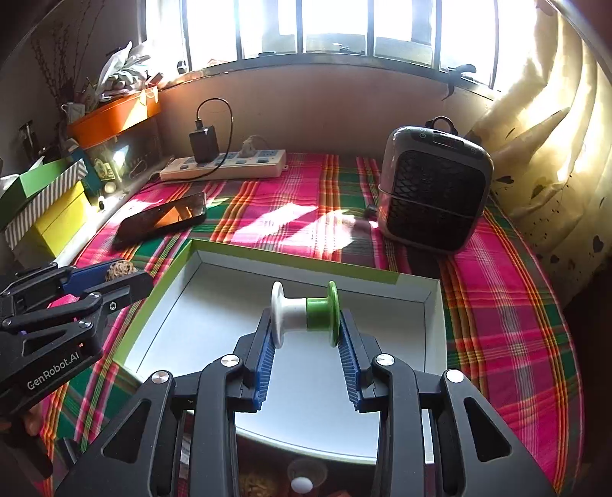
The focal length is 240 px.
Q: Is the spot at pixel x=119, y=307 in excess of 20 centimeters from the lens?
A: no
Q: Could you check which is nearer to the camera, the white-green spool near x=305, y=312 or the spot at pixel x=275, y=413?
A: The white-green spool near x=305, y=312 sits closer.
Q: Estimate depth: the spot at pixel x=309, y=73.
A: Approximately 36.0 centimeters.
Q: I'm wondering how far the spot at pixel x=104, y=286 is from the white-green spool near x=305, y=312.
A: ~11.2 centimeters
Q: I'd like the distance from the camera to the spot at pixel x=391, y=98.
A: Approximately 36.0 centimeters.
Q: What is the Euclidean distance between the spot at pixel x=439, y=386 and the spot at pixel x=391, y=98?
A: That's roughly 47.6 centimeters.
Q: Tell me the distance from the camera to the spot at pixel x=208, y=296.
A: The camera is 21.0 centimeters from the spot at pixel x=208, y=296.
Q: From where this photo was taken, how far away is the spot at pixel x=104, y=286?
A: 9.5 centimeters from the camera.
